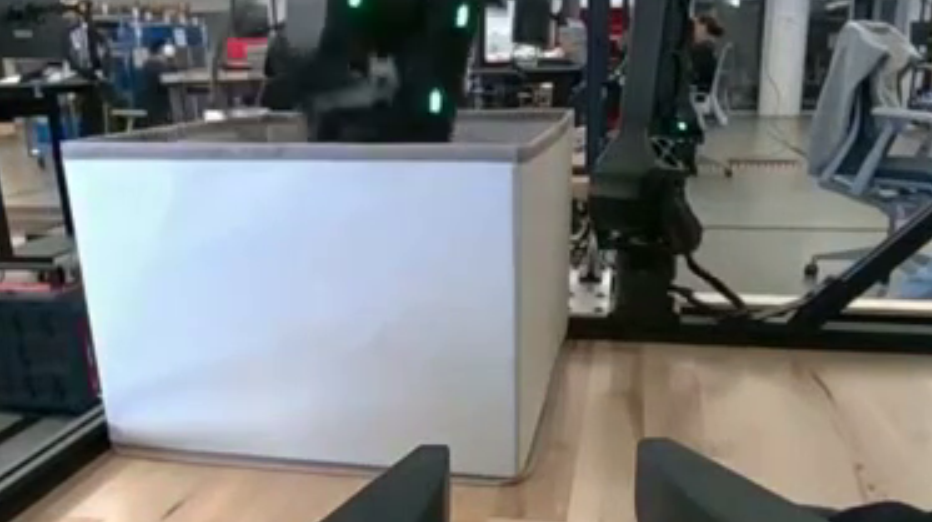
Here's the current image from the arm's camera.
distance from fingertips to the white box at (316, 275) (inches)?
15.4
